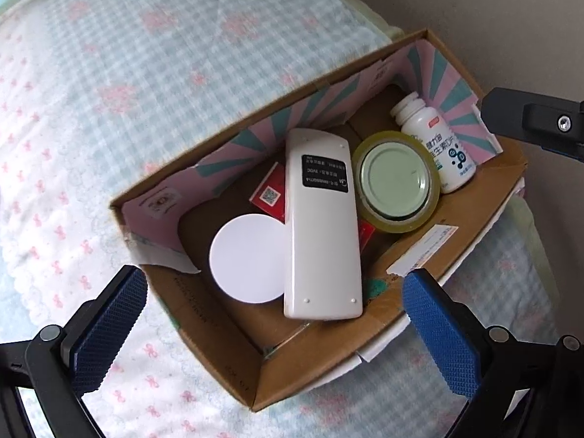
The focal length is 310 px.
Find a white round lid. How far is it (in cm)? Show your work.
Pixel: (248, 258)
Edge pixels: (246, 302), (248, 214)
Span in pixels = √((248 - 246)² + (302 - 214)²) = 88 px
Real span ≈ 6.8 cm
Depth = focal length × real span / span in pixels = 310 × 6.8 / 88 = 24.0 cm
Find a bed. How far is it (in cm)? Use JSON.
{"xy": [158, 44], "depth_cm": 32.2}
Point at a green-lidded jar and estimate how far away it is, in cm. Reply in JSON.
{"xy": [397, 181], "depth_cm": 26.4}
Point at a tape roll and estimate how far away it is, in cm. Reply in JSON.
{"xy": [427, 214], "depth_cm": 25.9}
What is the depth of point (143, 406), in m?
0.23
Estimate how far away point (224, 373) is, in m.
0.17
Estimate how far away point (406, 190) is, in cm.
26.3
